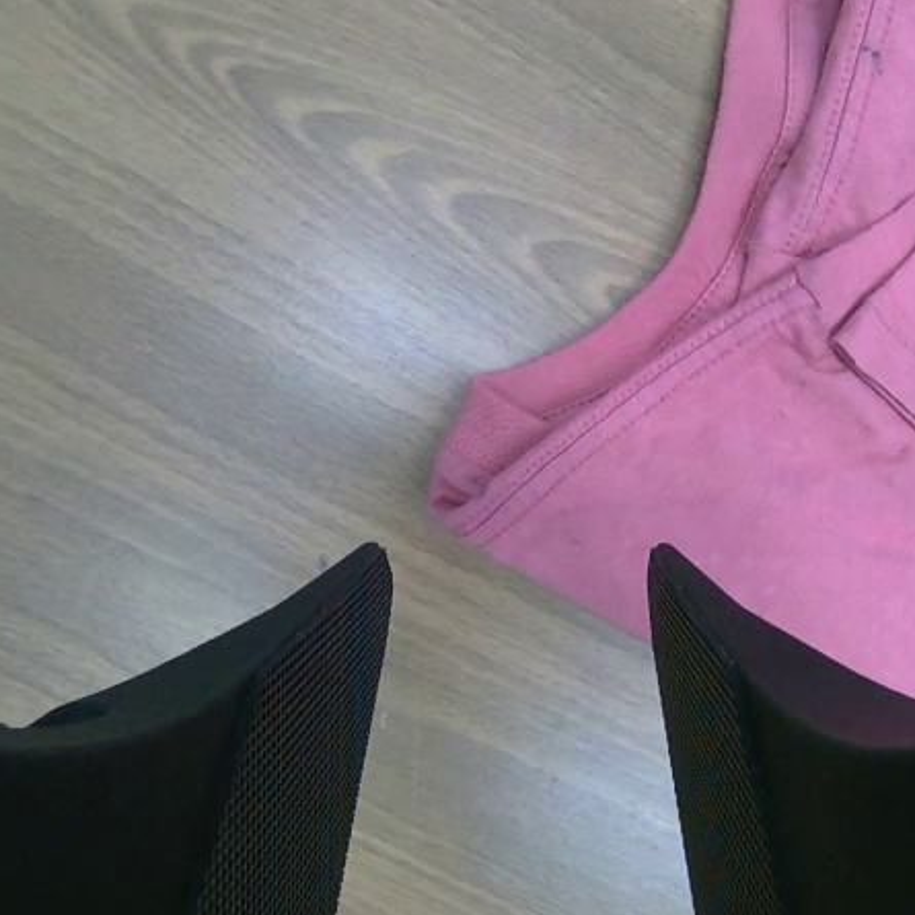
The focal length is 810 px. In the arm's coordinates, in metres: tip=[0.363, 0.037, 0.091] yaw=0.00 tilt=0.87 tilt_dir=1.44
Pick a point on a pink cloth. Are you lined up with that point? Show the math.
Pink cloth: at (897, 393)
Spot straight below the gripper: (487, 516)
Error right in the picture: about 0.123 m
Error up in the picture: about 0.034 m
Picture right, in the arm's axes = (cos(yaw), sin(yaw)) = (cos(0.00), sin(0.00)) = (1.000, 0.000)
Picture up, in the arm's axes = (-sin(yaw), cos(yaw)) = (0.000, 1.000)
Move = error right * picture right + error up * picture up = 0.123 * (1.000, 0.000) + 0.034 * (0.000, 1.000) = (0.123, 0.034) m
Goal = tip + move = (0.363, 0.037) + (0.123, 0.034) = (0.486, 0.071) m
Distance to move = sqrt(0.123^2 + 0.034^2) = 0.128 m
Lined up (within 0.02 m)? 0.128 >= 0.02, so no
